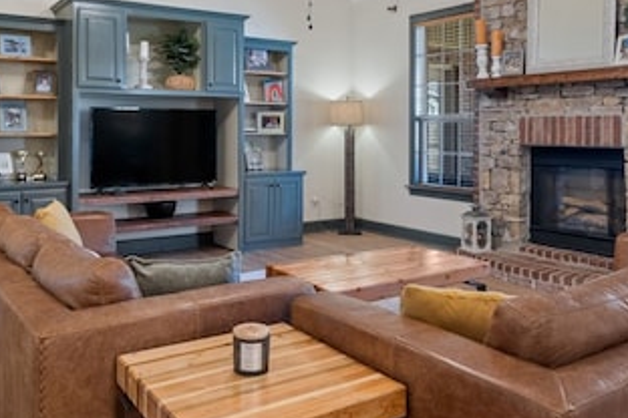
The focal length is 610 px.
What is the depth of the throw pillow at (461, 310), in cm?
178.2
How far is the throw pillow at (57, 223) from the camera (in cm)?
372.2
